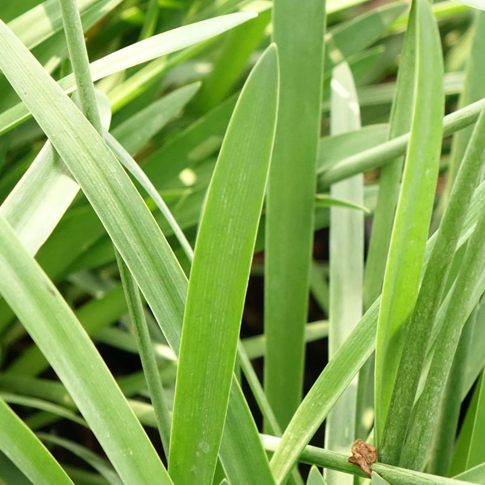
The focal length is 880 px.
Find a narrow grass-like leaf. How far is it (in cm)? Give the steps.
Position in the image: (146, 353)
Endpoints: (117, 254), (167, 454)
Size in the image = sqrt((167 - 117)^2 + (454 - 254)^2) = 206 px
Real size: about 8.4 cm
Distance = focal length * real size / size in the image = 880 * 8.4 / 206 = 35.9 cm
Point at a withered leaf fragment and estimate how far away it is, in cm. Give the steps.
Position in the image: (363, 455)
Endpoints: (356, 439), (370, 475)
Size in the image = sqrt((370 - 356)^2 + (475 - 439)^2) = 39 px
Real size: about 1.5 cm
Distance = focal length * real size / size in the image = 880 * 1.5 / 39 = 33.8 cm
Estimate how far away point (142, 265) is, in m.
0.34
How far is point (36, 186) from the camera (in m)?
0.35
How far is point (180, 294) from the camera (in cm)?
34.7
